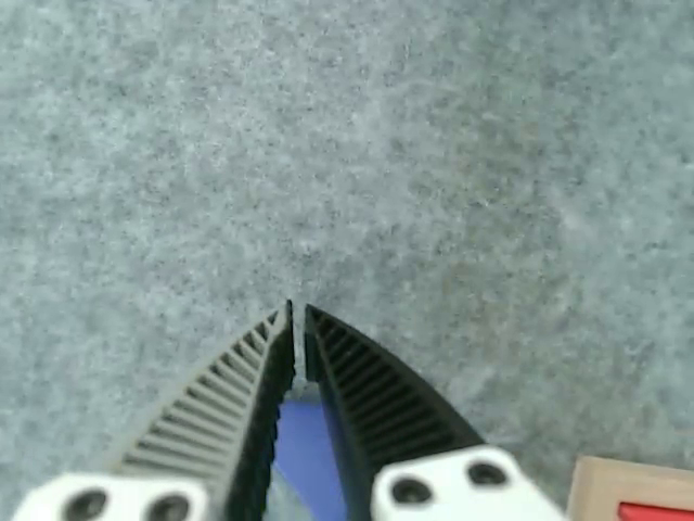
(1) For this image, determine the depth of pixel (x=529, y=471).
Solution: That's 15.4 cm.
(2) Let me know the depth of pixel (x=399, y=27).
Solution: 15.0 cm, roughly.
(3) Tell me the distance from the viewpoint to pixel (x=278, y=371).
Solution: It's about 10.9 cm away.
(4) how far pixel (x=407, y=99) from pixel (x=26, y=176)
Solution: 11.3 cm
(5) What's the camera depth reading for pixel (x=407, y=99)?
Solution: Close to 15.1 cm.
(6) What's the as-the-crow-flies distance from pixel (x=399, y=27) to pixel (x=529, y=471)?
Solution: Looks like 14.3 cm.
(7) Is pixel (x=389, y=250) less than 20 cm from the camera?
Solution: Yes.
